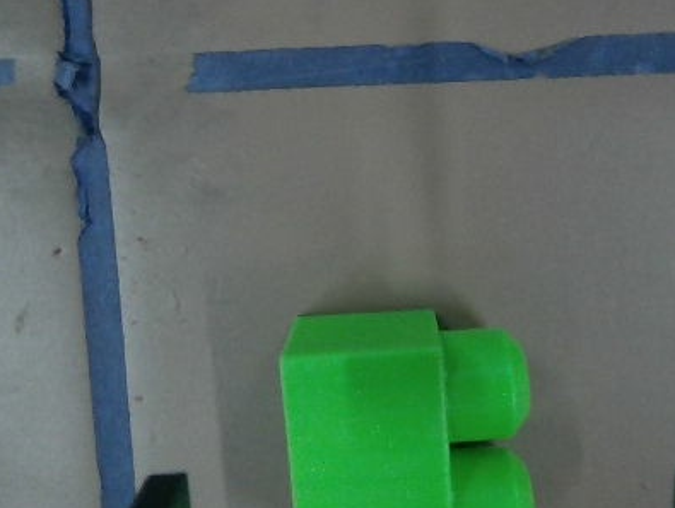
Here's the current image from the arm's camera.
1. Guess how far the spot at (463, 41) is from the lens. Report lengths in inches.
about 7.7 inches
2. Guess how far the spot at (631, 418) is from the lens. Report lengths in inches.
about 8.5 inches
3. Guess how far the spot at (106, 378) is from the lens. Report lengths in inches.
about 8.8 inches
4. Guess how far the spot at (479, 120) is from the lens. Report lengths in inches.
about 7.9 inches
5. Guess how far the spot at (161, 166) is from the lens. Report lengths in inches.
about 8.2 inches
